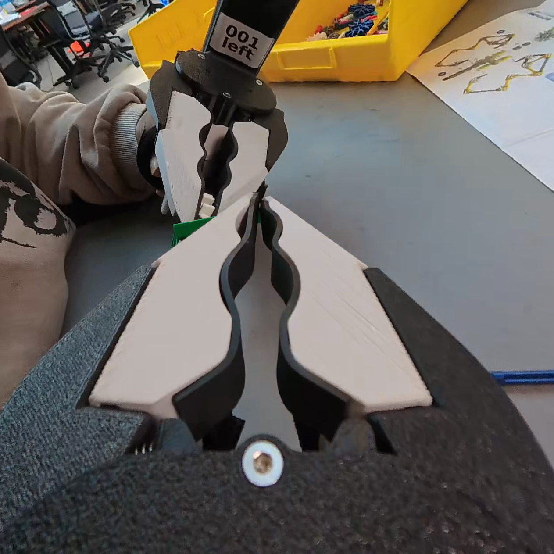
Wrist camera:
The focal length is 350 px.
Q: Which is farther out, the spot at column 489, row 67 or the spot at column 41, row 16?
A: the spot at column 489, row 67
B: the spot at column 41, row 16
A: B
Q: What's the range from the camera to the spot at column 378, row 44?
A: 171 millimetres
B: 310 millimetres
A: B
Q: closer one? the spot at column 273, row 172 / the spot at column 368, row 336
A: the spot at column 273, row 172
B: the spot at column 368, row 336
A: B
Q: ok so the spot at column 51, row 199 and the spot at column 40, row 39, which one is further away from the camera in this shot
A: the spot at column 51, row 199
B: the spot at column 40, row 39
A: B
